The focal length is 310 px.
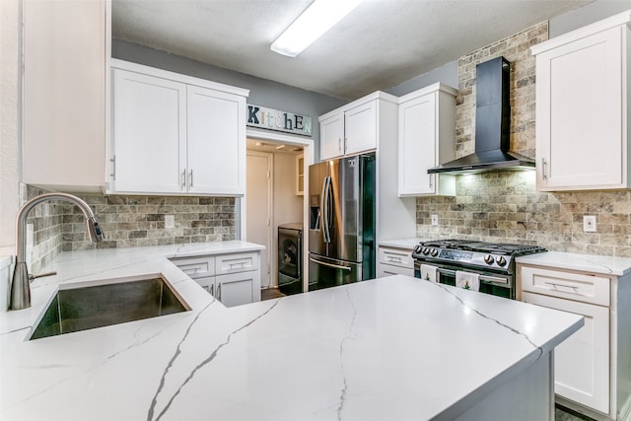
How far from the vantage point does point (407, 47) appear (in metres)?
2.81

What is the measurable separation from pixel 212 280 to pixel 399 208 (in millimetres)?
1982

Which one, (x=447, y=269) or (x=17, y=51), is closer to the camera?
(x=17, y=51)

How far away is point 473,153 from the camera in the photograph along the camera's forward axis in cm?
286

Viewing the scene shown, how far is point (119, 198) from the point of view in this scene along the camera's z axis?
2.62 metres

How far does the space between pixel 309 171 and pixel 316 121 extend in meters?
0.66

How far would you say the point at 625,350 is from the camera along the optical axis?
180 centimetres

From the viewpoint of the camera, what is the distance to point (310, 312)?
95cm

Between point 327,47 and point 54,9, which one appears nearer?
point 54,9

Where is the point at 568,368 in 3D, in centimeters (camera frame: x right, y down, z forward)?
(151, 94, 185)

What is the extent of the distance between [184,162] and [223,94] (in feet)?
2.31

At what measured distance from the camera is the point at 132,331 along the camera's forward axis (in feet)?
2.69

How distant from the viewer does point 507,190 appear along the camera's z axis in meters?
2.65

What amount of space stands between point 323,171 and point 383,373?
2860mm

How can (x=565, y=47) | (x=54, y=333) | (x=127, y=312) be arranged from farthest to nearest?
(x=565, y=47)
(x=127, y=312)
(x=54, y=333)

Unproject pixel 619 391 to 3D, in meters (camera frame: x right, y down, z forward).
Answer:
(1.70, 1.02, 1.74)

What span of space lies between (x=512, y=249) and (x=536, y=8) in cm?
176

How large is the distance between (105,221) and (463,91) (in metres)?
3.43

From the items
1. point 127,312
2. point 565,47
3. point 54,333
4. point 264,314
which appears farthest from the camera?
point 565,47

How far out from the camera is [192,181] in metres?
2.62

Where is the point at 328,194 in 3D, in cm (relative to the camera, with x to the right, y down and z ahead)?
(14, -17, 325)

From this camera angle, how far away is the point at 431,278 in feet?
8.04

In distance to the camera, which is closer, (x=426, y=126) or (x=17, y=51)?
(x=17, y=51)
